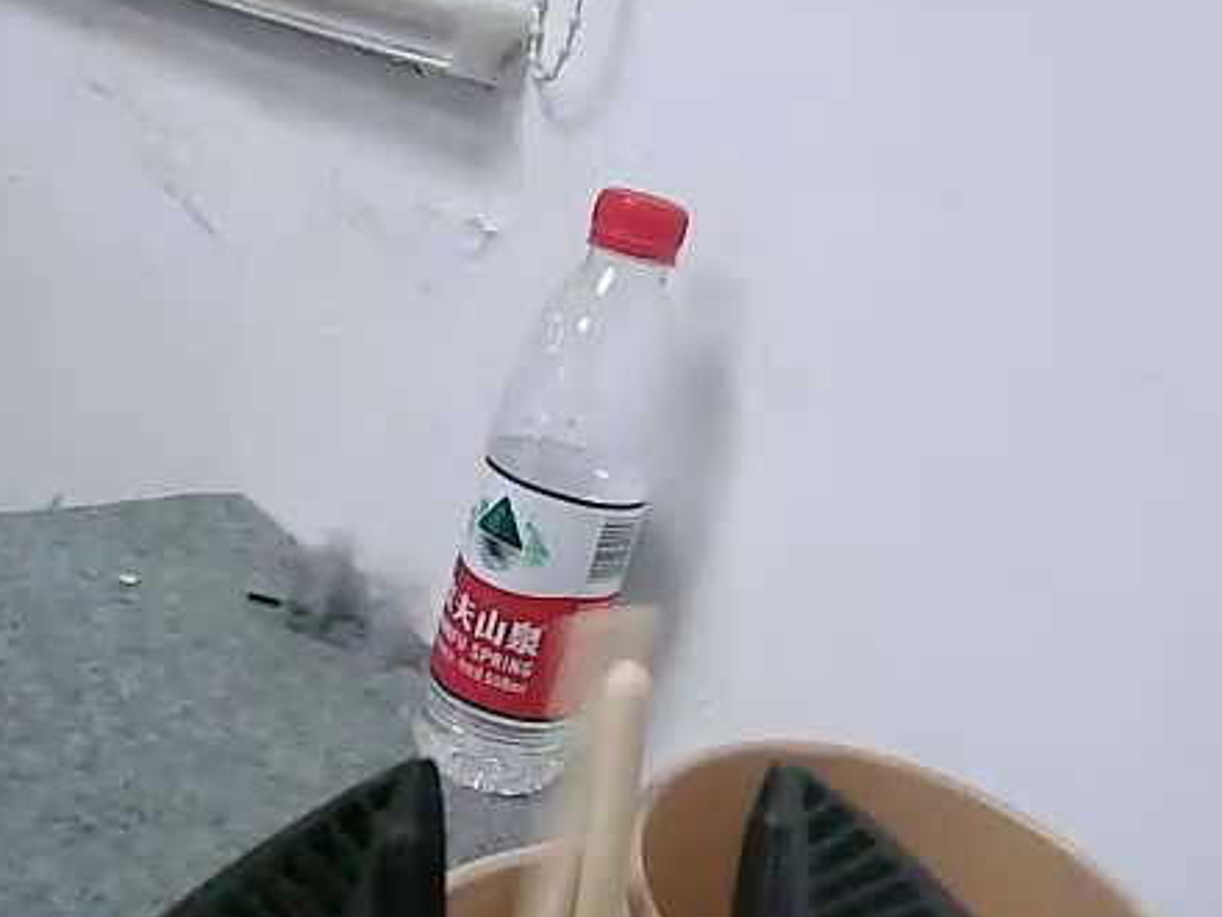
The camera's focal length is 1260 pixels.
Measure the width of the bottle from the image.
58 millimeters
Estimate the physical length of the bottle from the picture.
214 millimeters
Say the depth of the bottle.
419 millimeters
